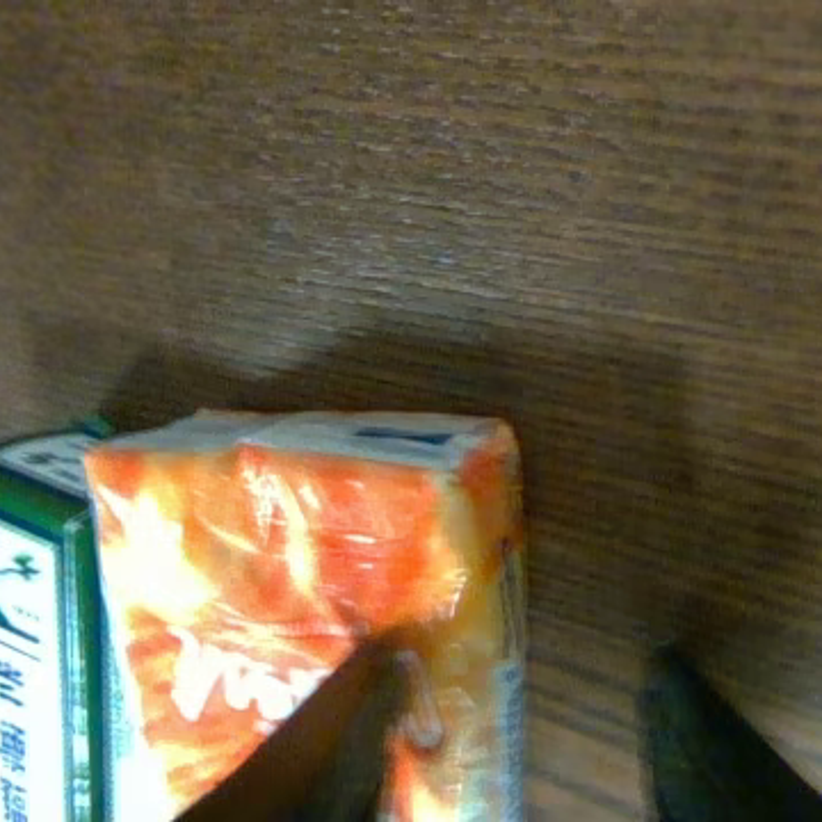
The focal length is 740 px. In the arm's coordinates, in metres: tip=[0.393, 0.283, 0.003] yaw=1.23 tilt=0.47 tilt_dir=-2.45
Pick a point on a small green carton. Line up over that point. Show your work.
Small green carton: at (12, 487)
Spot straight below the gripper: (514, 680)
Offset right in the image ~ -0.076 m
Offset up in the image ~ 0.020 m
Image right, in the arm's axes = (cos(yaw), sin(yaw)) = (cos(1.23), sin(1.23)) = (0.334, 0.942)
Image up, in the arm's axes = (-sin(yaw), cos(yaw)) = (-0.942, 0.334)
Move = offset right * image right + offset up * image up = -0.076 * (0.334, 0.942) + 0.020 * (-0.942, 0.334) = (-0.044, -0.065) m
Target = tip + move = (0.393, 0.283) + (-0.044, -0.065) = (0.349, 0.218) m
Length of the move = sqrt((-0.044)**2 + (-0.065)**2) = 0.078 m
Lined up before moving (within 0.02 m)? 0.078 >= 0.02, so no
